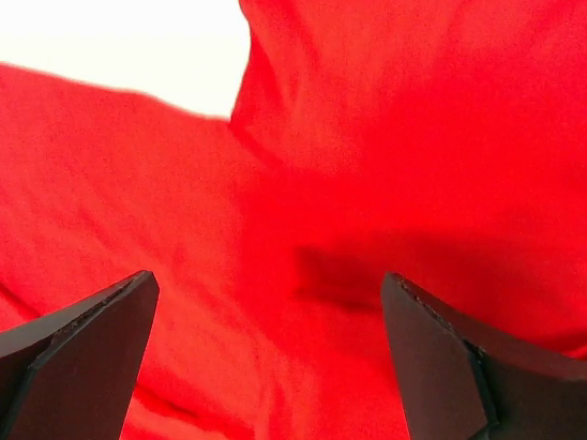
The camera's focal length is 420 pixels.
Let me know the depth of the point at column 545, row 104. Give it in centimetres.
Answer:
Approximately 16.2 cm.
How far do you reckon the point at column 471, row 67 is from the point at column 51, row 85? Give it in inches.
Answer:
Approximately 9.8 in.
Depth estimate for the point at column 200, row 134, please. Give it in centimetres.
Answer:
Approximately 23.1 cm.
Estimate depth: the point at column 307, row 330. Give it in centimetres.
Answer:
Approximately 23.6 cm.
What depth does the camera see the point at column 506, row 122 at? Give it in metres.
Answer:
Approximately 0.169 m.
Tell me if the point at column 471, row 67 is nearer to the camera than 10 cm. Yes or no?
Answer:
No.
